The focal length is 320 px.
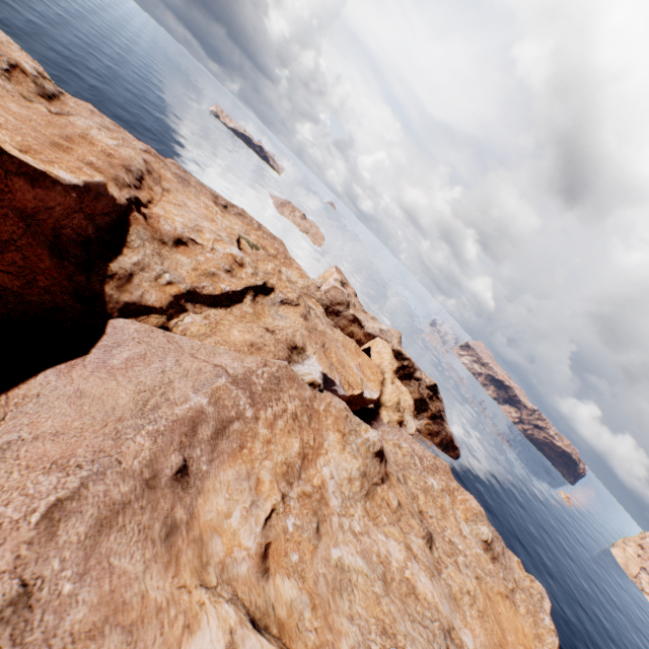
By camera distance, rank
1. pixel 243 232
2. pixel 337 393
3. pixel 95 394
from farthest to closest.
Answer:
1. pixel 243 232
2. pixel 337 393
3. pixel 95 394

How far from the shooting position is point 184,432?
17.2 metres

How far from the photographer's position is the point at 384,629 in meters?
17.9

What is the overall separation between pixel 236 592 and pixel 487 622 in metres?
21.7

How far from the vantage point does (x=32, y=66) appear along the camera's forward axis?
31.3m

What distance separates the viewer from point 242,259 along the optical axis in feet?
129

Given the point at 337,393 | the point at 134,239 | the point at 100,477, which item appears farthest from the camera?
the point at 337,393

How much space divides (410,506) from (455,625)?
362 inches

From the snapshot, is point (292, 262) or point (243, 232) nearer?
point (243, 232)

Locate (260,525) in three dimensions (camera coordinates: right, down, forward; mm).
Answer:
(-3559, 11127, 17938)

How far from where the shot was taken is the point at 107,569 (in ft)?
37.4

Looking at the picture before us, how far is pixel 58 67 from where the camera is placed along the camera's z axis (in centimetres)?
6650

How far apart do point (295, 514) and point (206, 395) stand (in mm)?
9349

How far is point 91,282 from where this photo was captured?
851 inches

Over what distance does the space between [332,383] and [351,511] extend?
13714 millimetres

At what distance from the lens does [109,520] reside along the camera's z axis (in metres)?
12.4

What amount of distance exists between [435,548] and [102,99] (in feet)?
331

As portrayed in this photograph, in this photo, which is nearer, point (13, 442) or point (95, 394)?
point (13, 442)

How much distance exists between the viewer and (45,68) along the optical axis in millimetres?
61781

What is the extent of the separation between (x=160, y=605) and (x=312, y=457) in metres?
14.3

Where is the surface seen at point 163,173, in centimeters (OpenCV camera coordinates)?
(-1964, -1840, 3966)

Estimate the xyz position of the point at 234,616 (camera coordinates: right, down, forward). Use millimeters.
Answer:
(-3725, 12101, 13469)

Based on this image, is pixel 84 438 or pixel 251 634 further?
pixel 84 438
